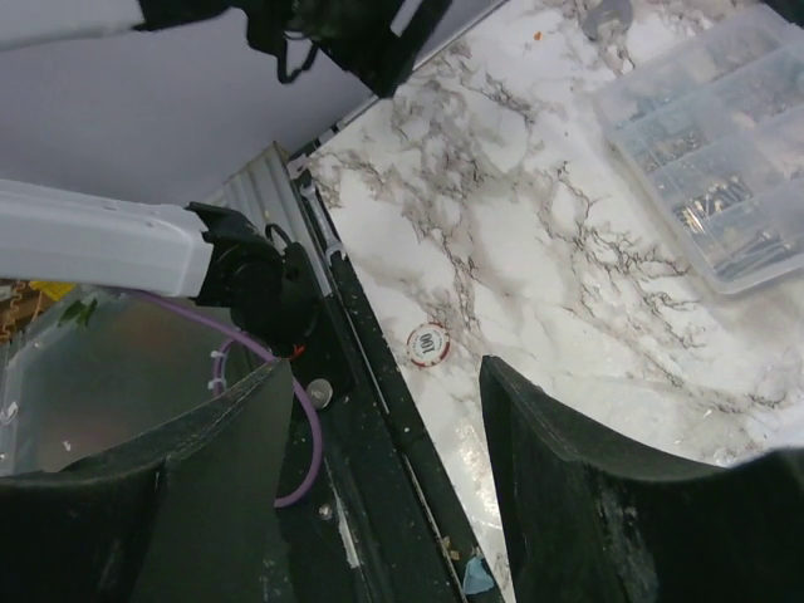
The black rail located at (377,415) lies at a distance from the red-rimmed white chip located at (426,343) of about 7.4 cm.
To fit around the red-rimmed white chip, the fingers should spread 3.7 cm.
